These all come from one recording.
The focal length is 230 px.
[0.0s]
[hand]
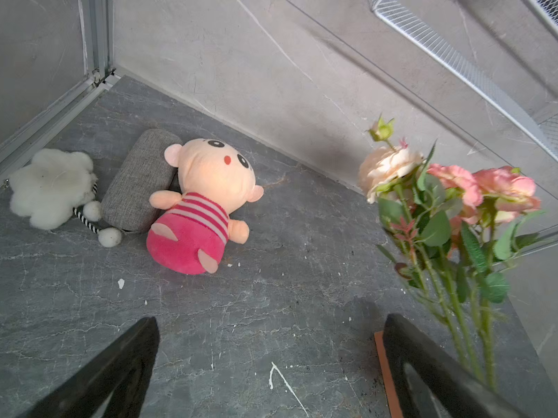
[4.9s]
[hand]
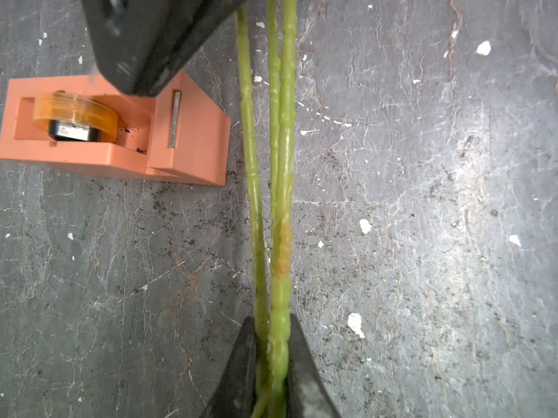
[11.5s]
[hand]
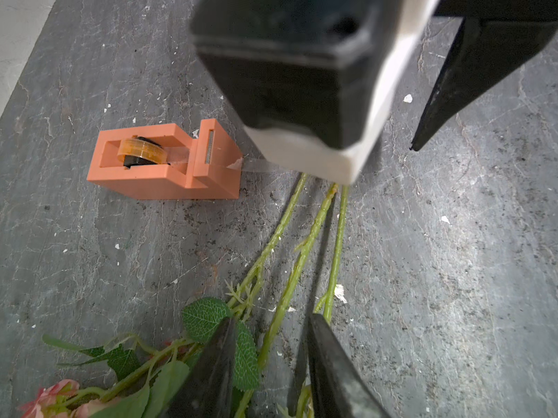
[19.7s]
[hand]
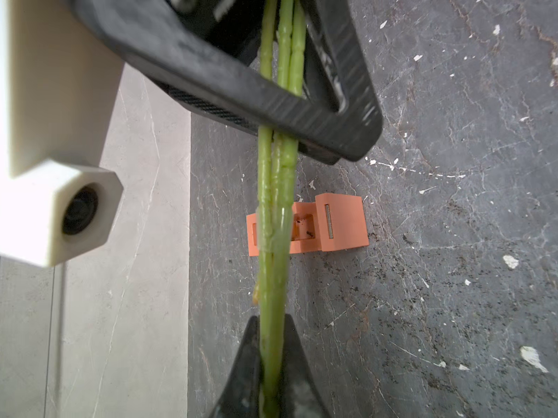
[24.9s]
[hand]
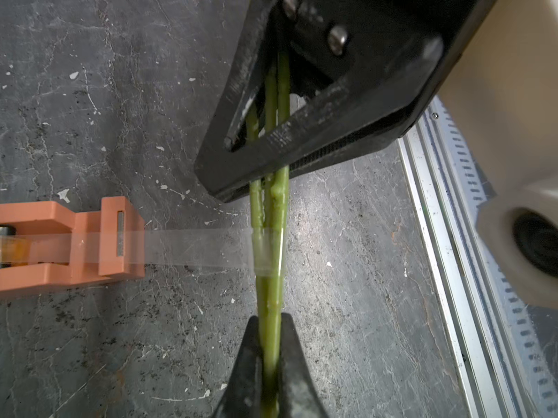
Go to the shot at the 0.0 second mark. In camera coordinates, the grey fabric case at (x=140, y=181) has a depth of 29 centimeters.
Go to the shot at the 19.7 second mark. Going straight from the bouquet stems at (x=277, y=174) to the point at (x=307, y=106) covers 2 centimeters.
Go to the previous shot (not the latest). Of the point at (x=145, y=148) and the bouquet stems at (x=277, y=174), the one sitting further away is the point at (x=145, y=148).
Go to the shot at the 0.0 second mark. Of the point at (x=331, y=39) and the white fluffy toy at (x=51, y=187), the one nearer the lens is the white fluffy toy at (x=51, y=187).
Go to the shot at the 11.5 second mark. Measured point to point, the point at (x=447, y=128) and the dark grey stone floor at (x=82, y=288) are 36 centimeters apart.
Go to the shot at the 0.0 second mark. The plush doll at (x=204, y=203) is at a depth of 28 centimeters.
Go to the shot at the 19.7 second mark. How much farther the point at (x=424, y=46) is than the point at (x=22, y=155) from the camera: 13 centimeters.
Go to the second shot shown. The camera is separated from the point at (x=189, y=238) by 16 centimeters.
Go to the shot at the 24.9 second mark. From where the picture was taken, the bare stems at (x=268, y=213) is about 8 centimeters away.
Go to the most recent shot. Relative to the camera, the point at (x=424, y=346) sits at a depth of 24 centimeters.
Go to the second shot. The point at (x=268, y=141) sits 15 centimeters from the camera.
